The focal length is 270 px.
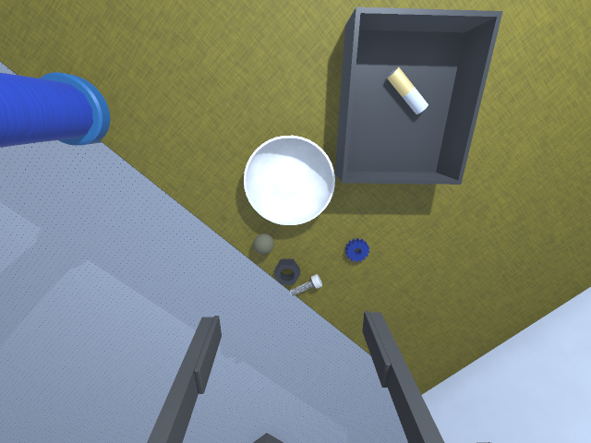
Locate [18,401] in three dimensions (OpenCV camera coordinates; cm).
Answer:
(-154.7, 100.1, 150.1)

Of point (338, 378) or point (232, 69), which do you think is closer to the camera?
point (232, 69)

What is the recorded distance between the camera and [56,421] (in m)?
1.57

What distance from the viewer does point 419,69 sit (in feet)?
1.19

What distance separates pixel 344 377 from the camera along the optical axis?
148.4 cm

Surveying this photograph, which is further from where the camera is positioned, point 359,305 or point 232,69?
point 359,305

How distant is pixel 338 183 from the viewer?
16.46 inches

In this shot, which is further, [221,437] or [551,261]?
[221,437]

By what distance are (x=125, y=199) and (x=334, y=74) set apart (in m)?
1.06

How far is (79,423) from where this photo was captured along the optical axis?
1576mm

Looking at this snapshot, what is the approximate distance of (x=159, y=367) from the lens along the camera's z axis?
143.3cm

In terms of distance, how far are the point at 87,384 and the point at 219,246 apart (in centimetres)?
114.8

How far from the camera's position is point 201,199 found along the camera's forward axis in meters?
0.42

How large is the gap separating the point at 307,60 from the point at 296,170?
0.478ft

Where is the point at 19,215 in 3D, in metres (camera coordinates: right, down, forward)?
(-1.142, -0.025, 1.115)

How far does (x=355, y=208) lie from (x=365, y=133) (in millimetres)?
115

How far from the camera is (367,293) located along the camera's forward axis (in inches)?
19.39
